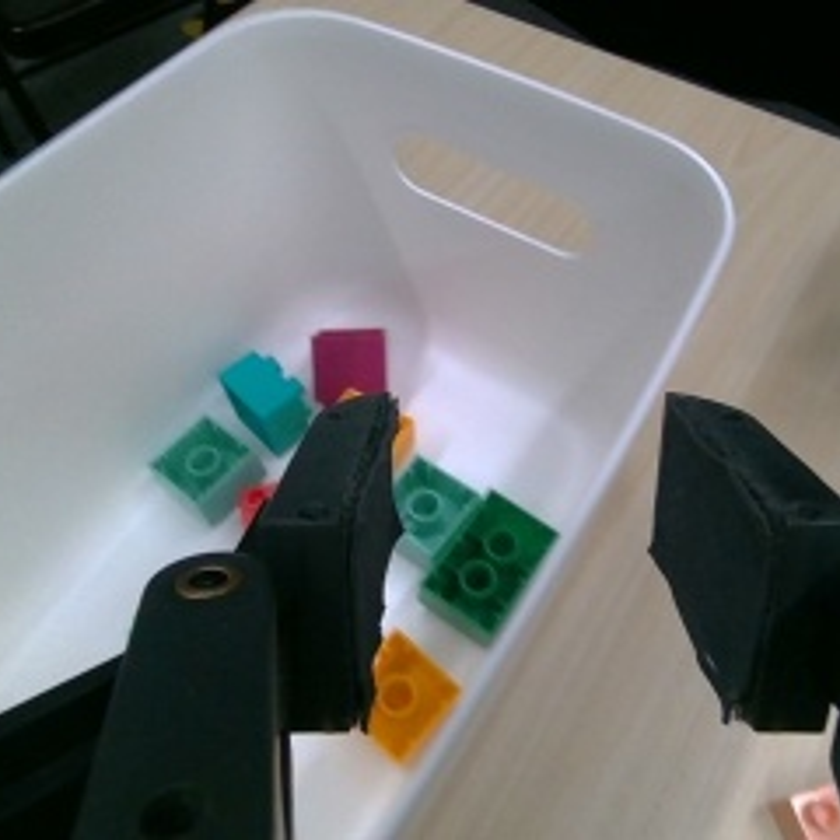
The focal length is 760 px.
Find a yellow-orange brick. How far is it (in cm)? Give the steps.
Position in the image: (411, 694)
Edges: (369, 731), (431, 660)
Size in the image = sqrt((431 - 369)^2 + (731 - 660)^2) = 94 px
Real size ≈ 3.1 cm
Distance from the camera = focal length * real size / size in the image = 760 * 3.1 / 94 = 25.1 cm
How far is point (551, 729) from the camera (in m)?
0.274
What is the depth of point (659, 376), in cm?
17.8
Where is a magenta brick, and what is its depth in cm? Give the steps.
Position in the image: (348, 365)
Edges: (313, 367), (386, 367)
Size in the image = 386 - 313 = 73 px
Real size ≈ 3.1 cm
Distance from the camera = focal length * real size / size in the image = 760 * 3.1 / 73 = 32.3 cm
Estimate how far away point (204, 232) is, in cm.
28.2
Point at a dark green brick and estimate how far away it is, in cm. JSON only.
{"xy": [488, 565], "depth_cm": 27.6}
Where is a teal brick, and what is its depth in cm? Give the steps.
Position in the image: (264, 400)
Edges: (244, 422), (291, 375)
Size in the image = sqrt((291 - 244)^2 + (422 - 375)^2) = 66 px
Real size ≈ 2.7 cm
Distance from the camera = focal length * real size / size in the image = 760 * 2.7 / 66 = 31.1 cm
